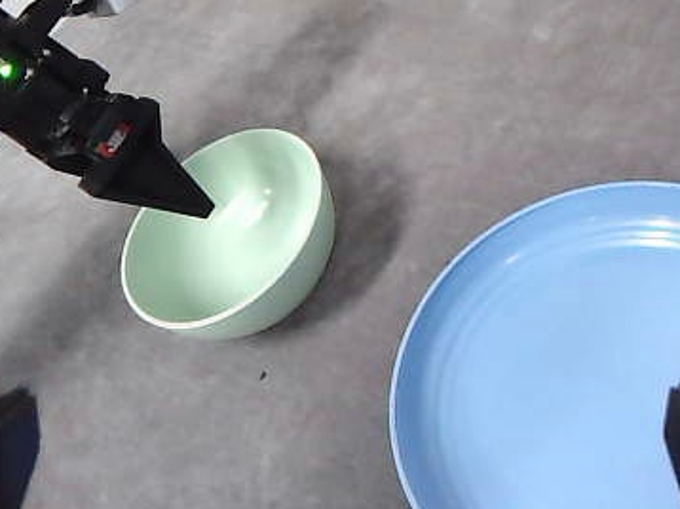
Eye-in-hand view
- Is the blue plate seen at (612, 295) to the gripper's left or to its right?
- Right
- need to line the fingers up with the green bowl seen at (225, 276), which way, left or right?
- Left
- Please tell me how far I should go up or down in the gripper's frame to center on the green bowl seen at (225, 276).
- 16.2 centimeters down
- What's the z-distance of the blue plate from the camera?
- 39.9 centimeters
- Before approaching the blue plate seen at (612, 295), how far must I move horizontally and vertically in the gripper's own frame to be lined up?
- 12.1 centimeters to the right, then 11.0 centimeters down
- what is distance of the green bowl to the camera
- 53.6 centimeters
